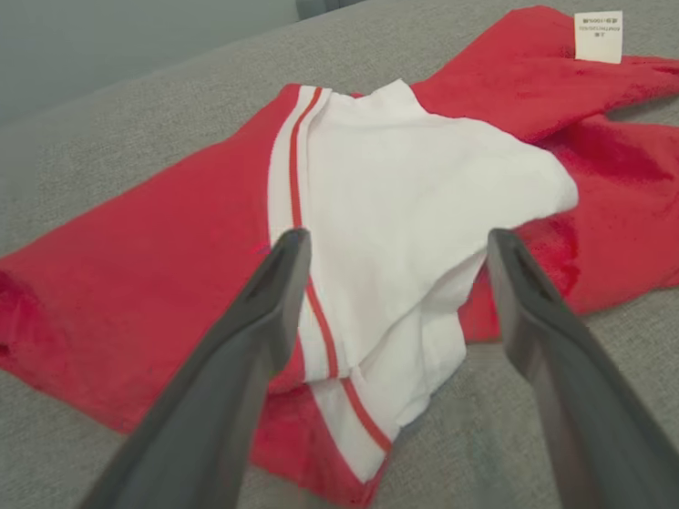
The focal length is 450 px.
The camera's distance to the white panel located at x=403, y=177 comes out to 18 cm.
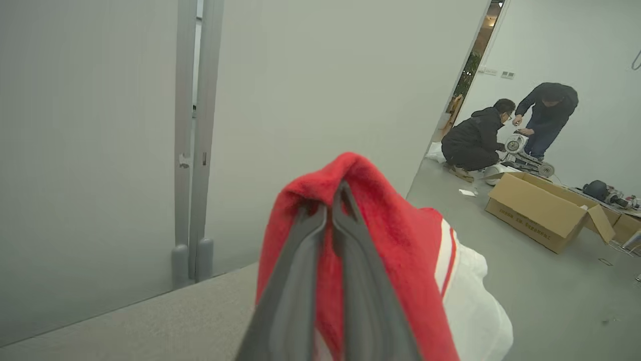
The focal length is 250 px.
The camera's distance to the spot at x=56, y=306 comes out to 51 cm.
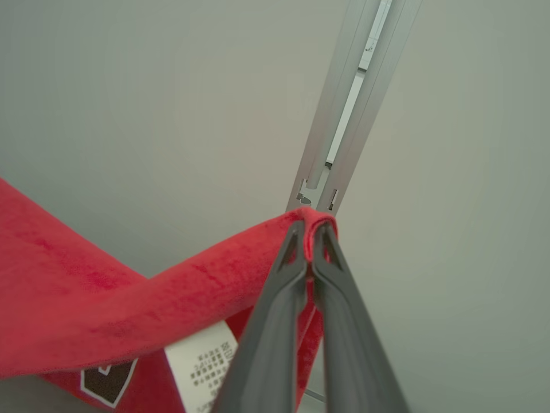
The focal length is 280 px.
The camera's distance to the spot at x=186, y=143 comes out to 46 cm.
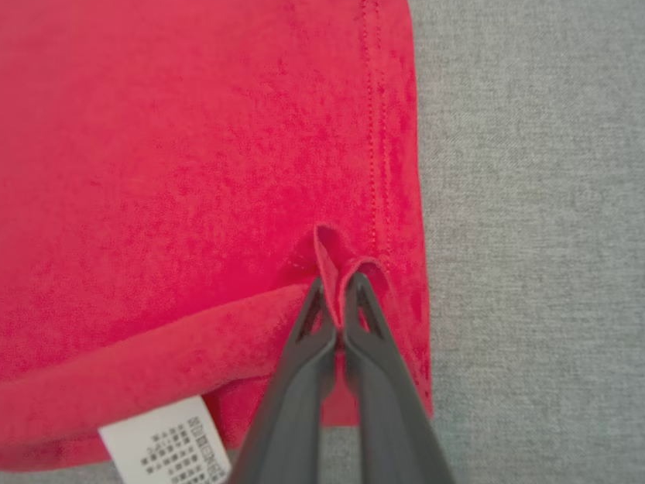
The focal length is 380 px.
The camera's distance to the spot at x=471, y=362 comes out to 12 cm.
